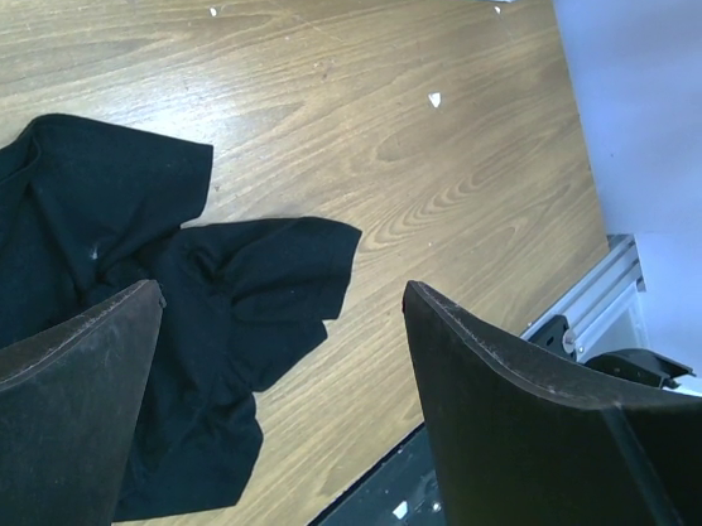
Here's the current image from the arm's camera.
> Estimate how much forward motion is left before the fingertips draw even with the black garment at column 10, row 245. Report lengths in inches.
3.7 in.
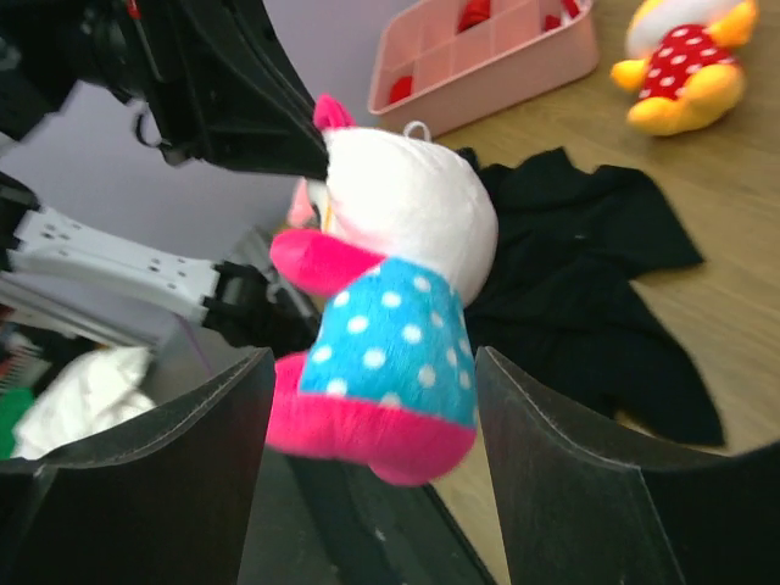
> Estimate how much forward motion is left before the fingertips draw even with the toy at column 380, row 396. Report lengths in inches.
0.3 in.
